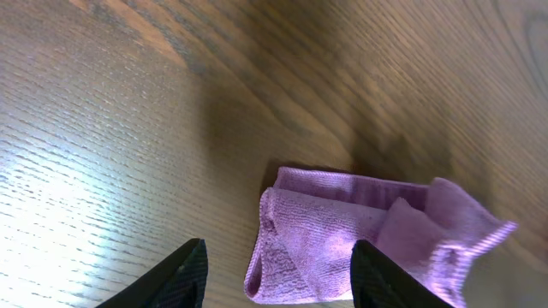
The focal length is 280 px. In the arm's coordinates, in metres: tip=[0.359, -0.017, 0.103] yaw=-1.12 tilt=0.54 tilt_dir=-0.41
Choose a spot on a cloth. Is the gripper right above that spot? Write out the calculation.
Cloth: at (425, 222)
Where the gripper would land: (209, 184)
Offset right in the image ≈ 0.134 m
Offset up in the image ≈ -0.023 m
Image right, in the arm's axes = (cos(yaw), sin(yaw)) = (cos(-1.12), sin(-1.12)) = (0.436, -0.900)
Image up, in the arm's axes = (-sin(yaw), cos(yaw)) = (0.900, 0.436)
Move = offset right * image right + offset up * image up = 0.134 * (0.436, -0.900) + (-0.023) * (0.900, 0.436) = (0.038, -0.131) m
New position = tip + move = (0.359, -0.017) + (0.038, -0.131) = (0.397, -0.148) m
Length of the move = sqrt(0.038^2 + (-0.131)^2) = 0.136 m
Lined up (within 0.02 m)? 0.136 >= 0.02, so no
